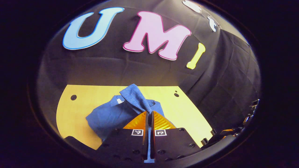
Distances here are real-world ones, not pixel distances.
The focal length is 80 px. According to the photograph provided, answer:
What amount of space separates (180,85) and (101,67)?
774 mm

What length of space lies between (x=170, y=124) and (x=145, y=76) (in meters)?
0.477

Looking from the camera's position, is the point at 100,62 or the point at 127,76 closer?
the point at 100,62

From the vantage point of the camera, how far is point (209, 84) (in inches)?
30.85

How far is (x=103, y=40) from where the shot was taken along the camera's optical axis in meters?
0.247

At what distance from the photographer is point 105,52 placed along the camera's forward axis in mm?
301

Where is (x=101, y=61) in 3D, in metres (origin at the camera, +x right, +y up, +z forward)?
(-0.265, 0.158, 0.328)

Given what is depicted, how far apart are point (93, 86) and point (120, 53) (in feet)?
1.064

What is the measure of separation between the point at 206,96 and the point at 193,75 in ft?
1.871

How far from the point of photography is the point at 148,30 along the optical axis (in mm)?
286

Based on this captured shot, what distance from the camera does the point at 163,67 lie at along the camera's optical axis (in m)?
0.529

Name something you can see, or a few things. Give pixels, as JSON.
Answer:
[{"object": "blue button-front knitted garment", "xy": [109, 116]}, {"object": "blue knitted sleeve", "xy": [135, 95]}, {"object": "pale yellow wooden table", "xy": [77, 109]}]

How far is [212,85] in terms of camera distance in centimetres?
78.9

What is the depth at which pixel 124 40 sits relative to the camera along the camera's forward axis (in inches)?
11.60

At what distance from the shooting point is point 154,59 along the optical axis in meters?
0.443

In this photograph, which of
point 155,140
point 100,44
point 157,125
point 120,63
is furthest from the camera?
point 120,63

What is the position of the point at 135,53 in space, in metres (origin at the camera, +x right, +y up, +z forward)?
(-0.080, 0.208, 0.373)

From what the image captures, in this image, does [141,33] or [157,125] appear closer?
[157,125]
